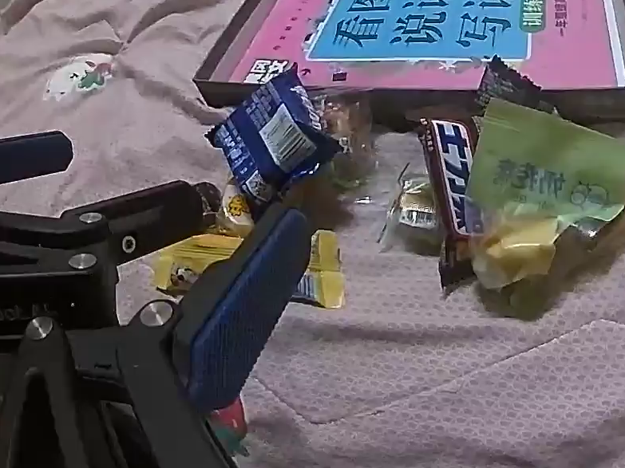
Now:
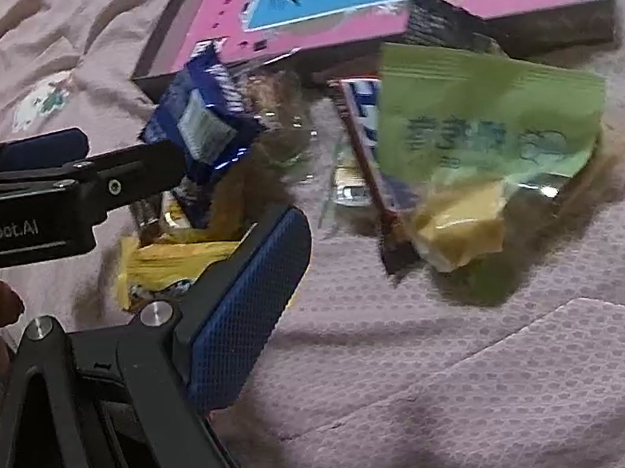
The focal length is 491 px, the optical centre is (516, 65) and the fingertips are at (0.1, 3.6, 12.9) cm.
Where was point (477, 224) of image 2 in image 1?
[538, 248]
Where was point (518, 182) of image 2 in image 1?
[568, 221]
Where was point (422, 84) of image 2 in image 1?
[510, 133]
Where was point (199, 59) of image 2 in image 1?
[282, 78]
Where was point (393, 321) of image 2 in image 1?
[444, 325]
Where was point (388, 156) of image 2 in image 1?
[479, 186]
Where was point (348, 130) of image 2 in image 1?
[430, 162]
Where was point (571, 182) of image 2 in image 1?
[605, 228]
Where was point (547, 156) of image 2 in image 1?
[591, 204]
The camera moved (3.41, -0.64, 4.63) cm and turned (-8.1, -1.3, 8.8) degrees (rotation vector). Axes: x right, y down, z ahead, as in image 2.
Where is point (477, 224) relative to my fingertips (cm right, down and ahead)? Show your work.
Match in image 1: (538, 248)
Lens distortion: small
With the camera's turn undone = (538, 248) rotated by (8.1, 1.3, -8.8) degrees = (570, 167)
Disparity in x = 570 − 477 = 93 px
Pixels from centre = 570 − 516 = 54 px
Depth = (focal length × move right − pixels from centre × move ahead) ÷ disparity = (491 × 3.41 − 54 × 4.63) ÷ 93 = (1674.31 − 250.02) ÷ 93 = 1424.29 ÷ 93 = 15.3 cm
Right of the camera ≈ -1.3 cm
Down from the camera ≈ 5.2 cm
From the fingertips = (right, down, depth) − fingertips = (-1.3, 5.2, 15.3) − (0.1, 3.6, 12.9) = (-1.4, 1.6, 2.4) cm
Between the fingers? no
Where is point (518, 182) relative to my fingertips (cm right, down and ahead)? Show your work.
Match in image 1: (568, 221)
Lens distortion: small
With the camera's turn undone = (568, 221) rotated by (8.1, 1.3, -8.8) degrees = (595, 138)
Disparity in x = 595 − 518 = 77 px
Pixels from centre = 595 − 516 = 79 px
Depth = (focal length × move right − pixels from centre × move ahead) ÷ disparity = (491 × 3.41 − 79 × 4.63) ÷ 77 = (1674.31 − 365.77) ÷ 77 = 1308.54 ÷ 77 = 17.0 cm
Right of the camera = (x − centre x) × depth ÷ focal length = (518 − 516) × 17.0 ÷ 491 = 0.1 cm
Down from the camera = (y − centre y) × depth ÷ focal length = (182 − 65) × 17.0 ÷ 491 = 4.1 cm
From the fingertips = (right, down, depth) − fingertips = (0.1, 4.1, 17.0) − (0.1, 3.6, 12.9) = (0.0, 0.5, 4.1) cm
Between the fingers? no
